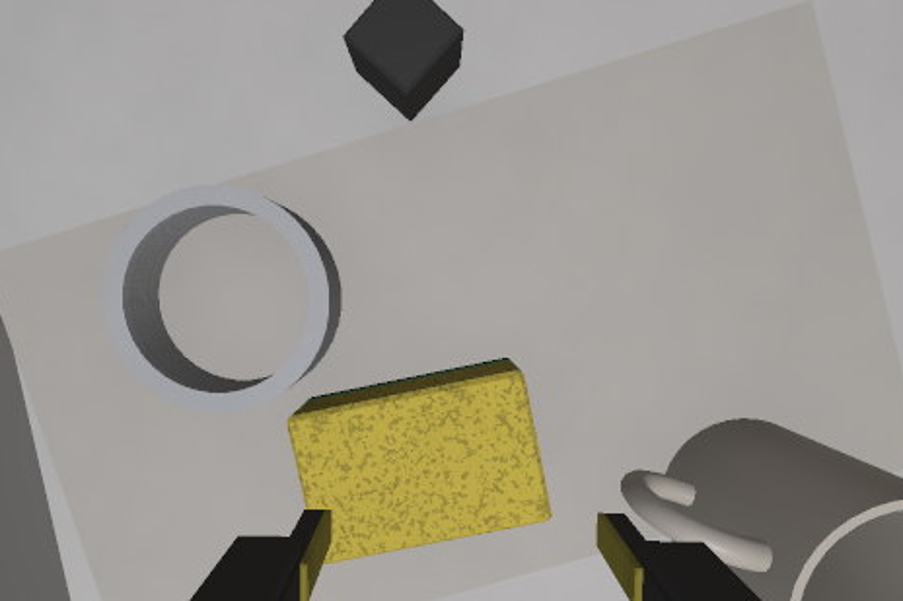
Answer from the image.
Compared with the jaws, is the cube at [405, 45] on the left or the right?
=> Left, judging by the image.
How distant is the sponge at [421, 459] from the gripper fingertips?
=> Something like 0.043 metres.
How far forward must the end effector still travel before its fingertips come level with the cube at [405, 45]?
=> 0.042 metres or so.
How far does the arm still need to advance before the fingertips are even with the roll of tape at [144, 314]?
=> 0.062 metres.
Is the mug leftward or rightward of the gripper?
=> I'd say right.
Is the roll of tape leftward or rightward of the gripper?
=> Left.
